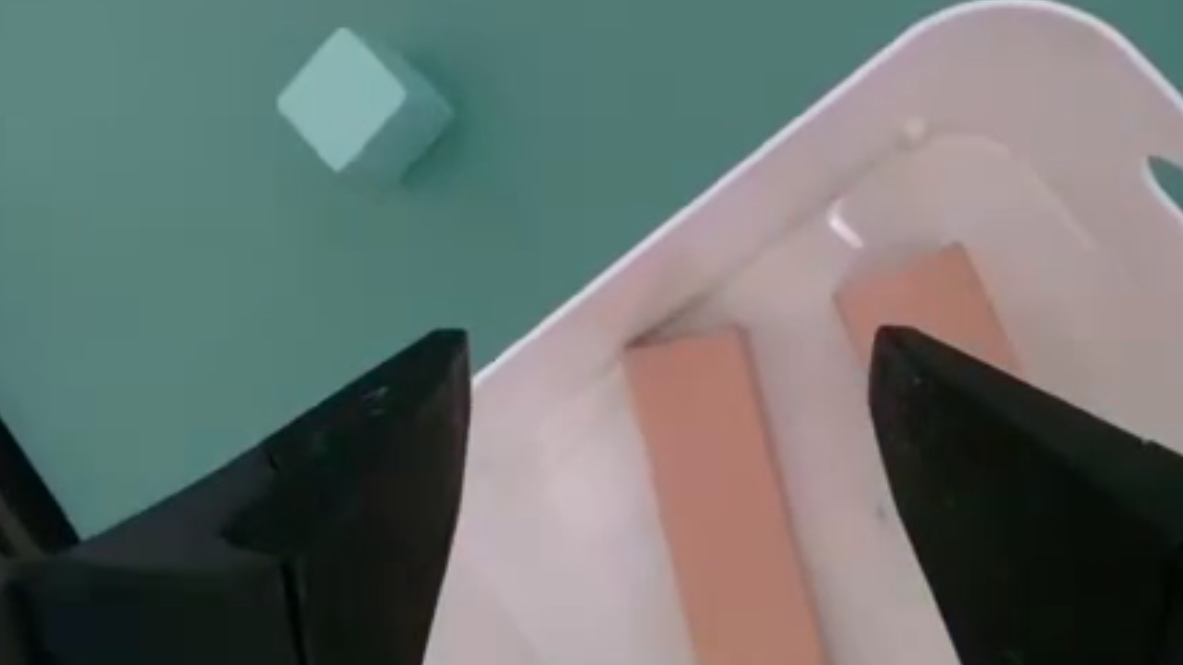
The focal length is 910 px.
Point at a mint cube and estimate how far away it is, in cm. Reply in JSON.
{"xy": [363, 107], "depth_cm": 23.8}
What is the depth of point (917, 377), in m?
0.09
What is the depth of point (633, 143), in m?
0.25
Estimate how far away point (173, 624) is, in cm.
4.4
